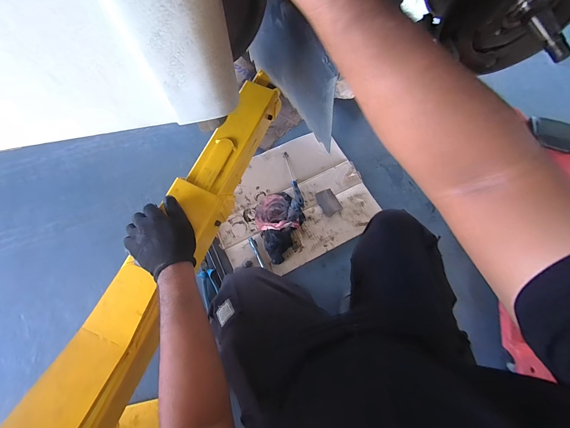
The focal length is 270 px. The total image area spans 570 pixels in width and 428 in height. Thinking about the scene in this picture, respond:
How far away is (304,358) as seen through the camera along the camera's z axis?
571 millimetres

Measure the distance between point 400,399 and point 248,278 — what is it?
15.57 inches

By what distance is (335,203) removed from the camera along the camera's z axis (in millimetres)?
982

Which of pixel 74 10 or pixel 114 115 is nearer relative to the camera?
pixel 74 10

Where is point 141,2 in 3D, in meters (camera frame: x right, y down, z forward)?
(-0.116, -0.170, 0.211)

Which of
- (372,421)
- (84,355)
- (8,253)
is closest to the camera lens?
(84,355)

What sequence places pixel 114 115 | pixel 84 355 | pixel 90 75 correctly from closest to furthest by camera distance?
pixel 90 75
pixel 114 115
pixel 84 355

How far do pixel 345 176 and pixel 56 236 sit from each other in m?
1.04

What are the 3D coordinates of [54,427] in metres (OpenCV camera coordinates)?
(-0.301, 0.277, 0.342)

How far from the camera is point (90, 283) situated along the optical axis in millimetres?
855

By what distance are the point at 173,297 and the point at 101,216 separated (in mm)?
724

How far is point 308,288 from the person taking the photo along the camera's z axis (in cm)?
90.8

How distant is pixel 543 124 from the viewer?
1085 millimetres

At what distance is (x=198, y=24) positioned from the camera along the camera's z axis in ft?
0.79

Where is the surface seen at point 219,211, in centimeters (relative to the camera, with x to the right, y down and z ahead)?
(-13.4, -0.4, 53.7)

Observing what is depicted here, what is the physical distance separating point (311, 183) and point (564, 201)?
0.81 meters

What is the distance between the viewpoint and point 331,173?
102.4 centimetres

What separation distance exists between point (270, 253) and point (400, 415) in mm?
527

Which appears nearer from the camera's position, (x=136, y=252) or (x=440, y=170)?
(x=440, y=170)

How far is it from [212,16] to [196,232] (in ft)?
1.10

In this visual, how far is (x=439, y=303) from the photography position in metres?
0.57

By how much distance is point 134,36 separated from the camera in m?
0.24

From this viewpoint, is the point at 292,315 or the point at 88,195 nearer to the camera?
the point at 292,315
